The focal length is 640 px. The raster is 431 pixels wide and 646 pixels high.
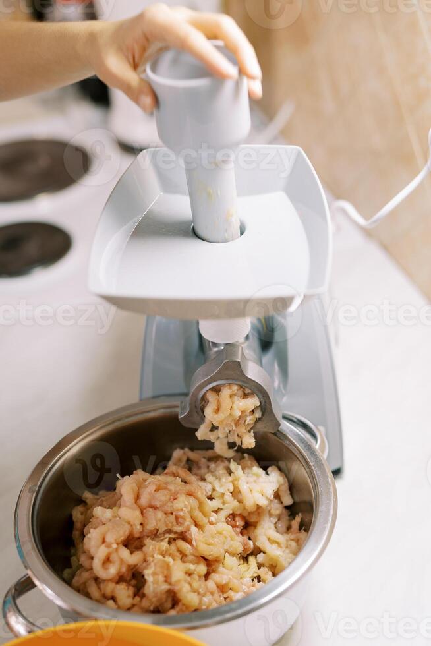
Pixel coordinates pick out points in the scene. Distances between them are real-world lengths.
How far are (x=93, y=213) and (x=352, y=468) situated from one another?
2.25 ft

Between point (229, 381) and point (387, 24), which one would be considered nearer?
point (229, 381)

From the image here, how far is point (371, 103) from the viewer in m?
1.01

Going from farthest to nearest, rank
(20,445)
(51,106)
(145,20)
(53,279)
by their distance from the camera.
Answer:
(51,106), (53,279), (20,445), (145,20)

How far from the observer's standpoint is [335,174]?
1.16 metres

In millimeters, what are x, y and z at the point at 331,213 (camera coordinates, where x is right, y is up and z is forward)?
(180, 171, 1004)

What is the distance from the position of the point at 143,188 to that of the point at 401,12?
53 cm

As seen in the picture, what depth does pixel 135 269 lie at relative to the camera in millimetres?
504

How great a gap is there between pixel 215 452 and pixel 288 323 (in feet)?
0.57

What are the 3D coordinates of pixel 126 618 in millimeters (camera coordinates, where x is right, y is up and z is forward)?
(-65, -216, 469)

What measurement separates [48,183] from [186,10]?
83cm

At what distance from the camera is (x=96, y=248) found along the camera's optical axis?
1.67 feet

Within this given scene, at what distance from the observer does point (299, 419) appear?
2.13 ft

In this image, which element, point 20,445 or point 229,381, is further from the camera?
point 20,445

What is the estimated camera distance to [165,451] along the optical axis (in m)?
0.68

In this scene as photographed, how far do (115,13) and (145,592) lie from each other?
0.99 m

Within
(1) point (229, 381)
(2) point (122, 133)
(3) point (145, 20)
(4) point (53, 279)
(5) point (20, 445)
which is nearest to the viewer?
(3) point (145, 20)

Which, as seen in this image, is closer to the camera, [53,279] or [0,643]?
[0,643]

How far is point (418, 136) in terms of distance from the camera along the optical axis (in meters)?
0.90

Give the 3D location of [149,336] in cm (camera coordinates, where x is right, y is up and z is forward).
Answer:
(-8, -2, 76)

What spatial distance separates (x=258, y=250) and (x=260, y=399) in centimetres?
14

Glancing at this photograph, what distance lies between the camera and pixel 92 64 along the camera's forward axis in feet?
1.73

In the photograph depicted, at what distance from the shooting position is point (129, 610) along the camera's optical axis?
1.72 ft
